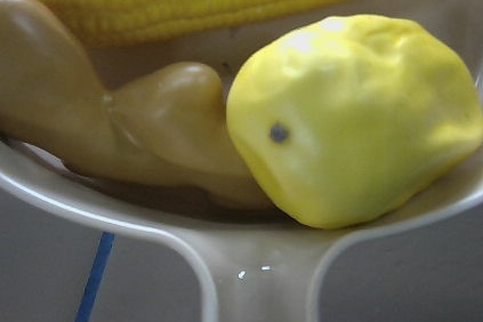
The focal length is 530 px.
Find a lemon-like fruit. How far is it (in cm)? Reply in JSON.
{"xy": [354, 110], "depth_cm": 15.6}
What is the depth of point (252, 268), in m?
0.153
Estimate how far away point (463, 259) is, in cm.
44.5
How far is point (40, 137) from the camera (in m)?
0.182
